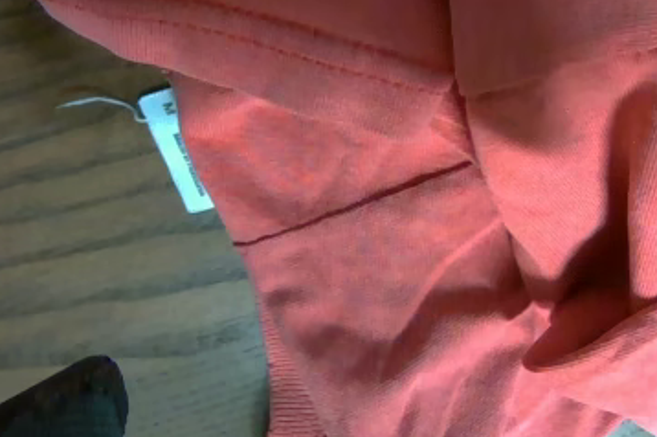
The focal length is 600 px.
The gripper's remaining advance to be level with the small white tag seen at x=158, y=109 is 67 millimeters.
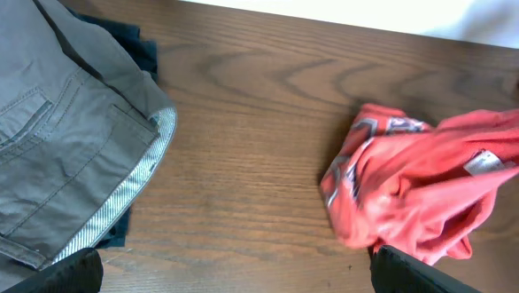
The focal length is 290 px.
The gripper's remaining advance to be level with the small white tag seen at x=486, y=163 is 213 millimeters.
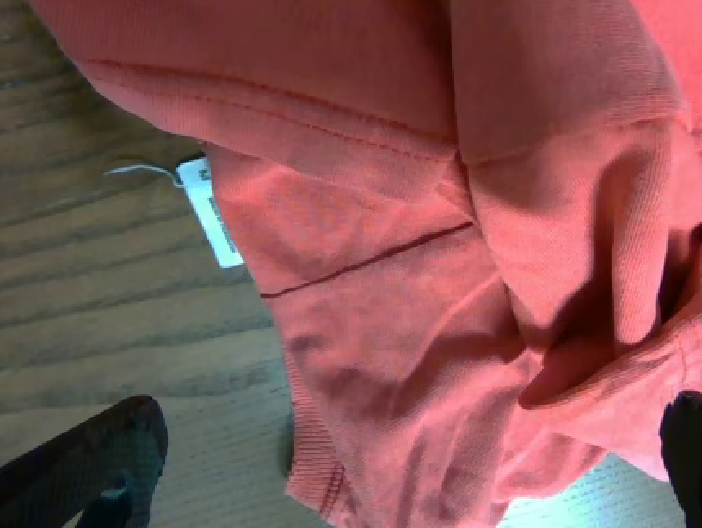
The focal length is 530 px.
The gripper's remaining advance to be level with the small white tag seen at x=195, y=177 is 67 millimeters.
